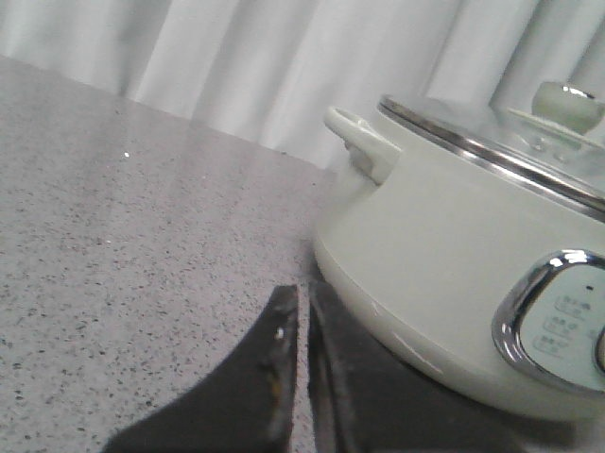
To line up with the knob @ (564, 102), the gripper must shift right.
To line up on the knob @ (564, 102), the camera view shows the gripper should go up.
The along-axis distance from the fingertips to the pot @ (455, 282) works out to 126 mm.
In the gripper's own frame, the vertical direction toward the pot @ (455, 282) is down.
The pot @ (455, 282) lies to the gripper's right.
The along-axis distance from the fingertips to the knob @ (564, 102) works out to 215 mm.
